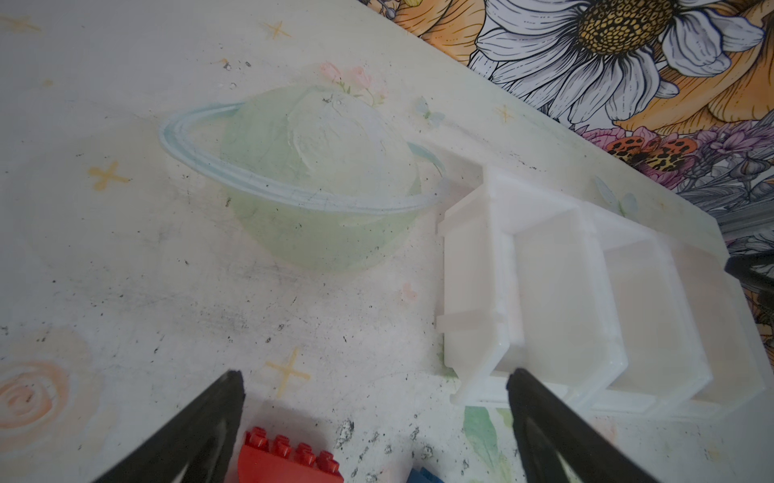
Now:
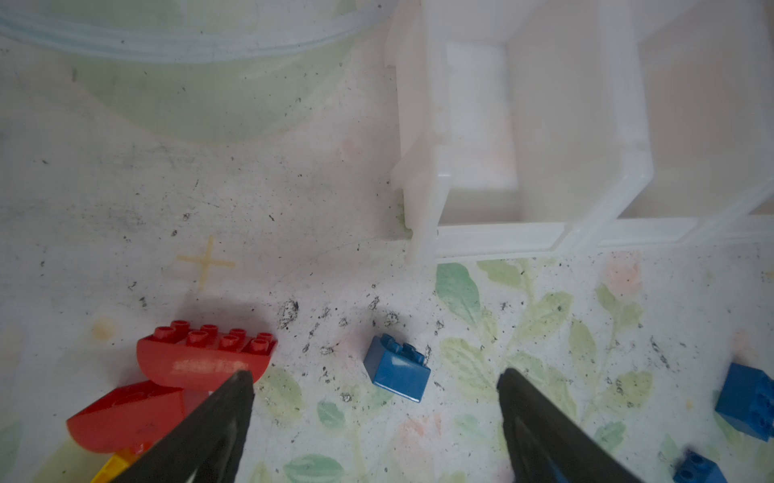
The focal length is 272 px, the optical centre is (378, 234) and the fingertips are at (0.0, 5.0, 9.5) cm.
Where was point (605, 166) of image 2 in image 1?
[596, 350]
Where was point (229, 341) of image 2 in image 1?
[311, 458]
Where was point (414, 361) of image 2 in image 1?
out of view
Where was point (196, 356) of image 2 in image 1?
[284, 470]
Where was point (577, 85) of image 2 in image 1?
[571, 285]
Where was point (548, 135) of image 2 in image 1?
[550, 312]
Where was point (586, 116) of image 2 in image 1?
[579, 309]
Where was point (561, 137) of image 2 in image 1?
[561, 317]
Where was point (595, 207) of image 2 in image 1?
[589, 379]
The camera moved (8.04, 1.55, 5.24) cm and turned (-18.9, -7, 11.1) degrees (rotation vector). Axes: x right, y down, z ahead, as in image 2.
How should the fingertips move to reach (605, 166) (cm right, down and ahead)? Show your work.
Same point in image 1: (596, 350)
Lens distortion: small
Without the rotation = (596, 350) rotated by (18.9, 7, -11.1) degrees = (652, 213)
Parallax in x = 652 - 605 = 47 px
Pixels from centre = 652 - 378 = 274 px
Depth = (focal length · move right - pixels from centre · move ahead) / parallax = (272 · 8.04 - 274 · 5.24) / 47 = (2186.88 - 1435.76) / 47 = 751.12 / 47 = 16.0 cm
Right of the camera ≈ 13.4 cm
Down from the camera ≈ -3.7 cm
From the fingertips = (right, down, depth) - fingertips = (13.4, -3.7, 16.0) - (0.0, 5.0, 9.5) = (13.4, -8.7, 6.5) cm
If I closed now, would that point be between the fingertips? no
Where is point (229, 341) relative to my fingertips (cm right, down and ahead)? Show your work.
Same point in image 1: (311, 458)
Lens distortion: small
Without the rotation = (311, 458) rotated by (18.9, 7, -11.1) degrees = (382, 339)
Parallax in x = 382 - 229 = 153 px
Pixels from centre = 382 - 378 = 4 px
Depth = (focal length · move right - pixels from centre · move ahead) / parallax = (272 · 8.04 - 4 · 5.24) / 153 = (2186.88 - 20.96) / 153 = 2165.92 / 153 = 14.2 cm
Right of the camera ≈ -7.8 cm
Down from the camera ≈ 5.3 cm
From the fingertips = (right, down, depth) - fingertips = (-7.8, 5.3, 14.2) - (0.0, 5.0, 9.5) = (-7.8, 0.3, 4.7) cm
If I closed now, would that point be between the fingertips? no
